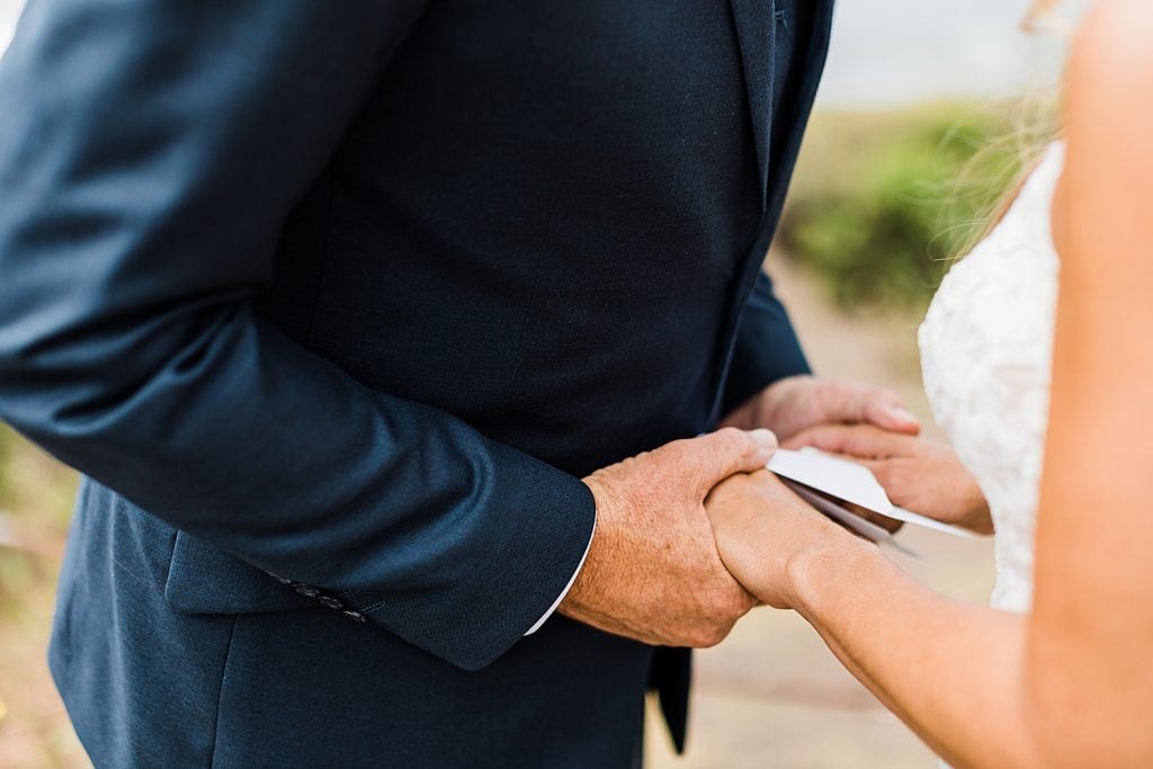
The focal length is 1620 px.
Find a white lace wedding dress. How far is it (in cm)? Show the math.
Location: (999, 368)
Endpoints: (995, 604), (1051, 146)
Span in pixels = √((1051 - 995)² + (604 - 146)²) = 461 px
Physical span ≈ 24.2 cm
Depth = focal length · physical span / span in pixels = 1620 · 24.2 / 461 = 85.0 cm
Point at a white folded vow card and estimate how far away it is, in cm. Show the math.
Location: (851, 490)
Endpoints: (772, 455), (973, 536)
Span in pixels = √((973 - 772)² + (536 - 455)²) = 217 px
Physical span ≈ 13.3 cm
Depth = focal length · physical span / span in pixels = 1620 · 13.3 / 217 = 99.3 cm
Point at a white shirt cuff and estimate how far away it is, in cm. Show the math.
Location: (568, 586)
Endpoints: (530, 634), (595, 519)
Span in pixels = √((595 - 530)² + (634 - 519)²) = 132 px
Physical span ≈ 7.6 cm
Depth = focal length · physical span / span in pixels = 1620 · 7.6 / 132 = 93.3 cm
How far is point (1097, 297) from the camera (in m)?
0.705
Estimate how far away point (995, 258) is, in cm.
86.0
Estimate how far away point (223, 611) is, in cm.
92.0
